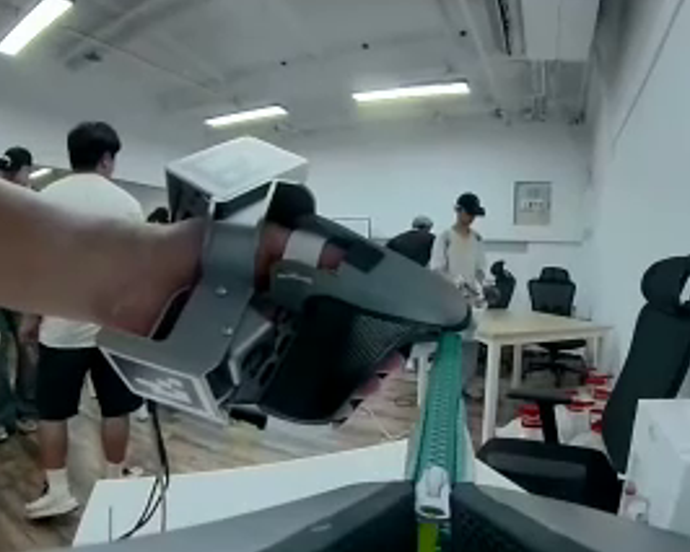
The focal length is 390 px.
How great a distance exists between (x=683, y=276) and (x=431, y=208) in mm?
4554

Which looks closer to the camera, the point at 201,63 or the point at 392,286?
the point at 392,286

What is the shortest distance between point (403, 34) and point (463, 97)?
1232mm

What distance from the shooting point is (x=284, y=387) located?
8.82 inches

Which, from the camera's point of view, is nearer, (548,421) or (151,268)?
(151,268)

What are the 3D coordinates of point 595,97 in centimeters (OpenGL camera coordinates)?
(254.8, 196.7, -339.2)

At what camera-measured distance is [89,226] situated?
205mm

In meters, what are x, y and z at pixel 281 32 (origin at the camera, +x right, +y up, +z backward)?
(-0.771, 2.624, -3.966)

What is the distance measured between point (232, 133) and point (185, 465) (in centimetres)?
562.9

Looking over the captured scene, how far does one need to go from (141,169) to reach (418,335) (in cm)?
648.1

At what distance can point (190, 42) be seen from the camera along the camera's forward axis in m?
4.19

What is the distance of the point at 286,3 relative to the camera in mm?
3450

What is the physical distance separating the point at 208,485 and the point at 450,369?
579 millimetres

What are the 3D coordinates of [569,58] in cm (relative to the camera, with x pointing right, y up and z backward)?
(178.2, 187.9, -269.0)

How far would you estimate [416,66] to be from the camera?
4.28 metres

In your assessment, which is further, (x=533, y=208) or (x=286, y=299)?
(x=533, y=208)

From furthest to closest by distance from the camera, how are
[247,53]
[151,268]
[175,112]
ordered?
[175,112] > [247,53] > [151,268]

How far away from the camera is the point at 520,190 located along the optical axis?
182.81 inches

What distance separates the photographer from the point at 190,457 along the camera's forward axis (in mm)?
2396

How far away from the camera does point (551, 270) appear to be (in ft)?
12.62

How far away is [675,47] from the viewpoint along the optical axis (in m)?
1.12

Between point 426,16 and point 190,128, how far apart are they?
4.38 m

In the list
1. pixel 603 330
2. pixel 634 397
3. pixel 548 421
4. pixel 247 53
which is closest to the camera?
pixel 634 397
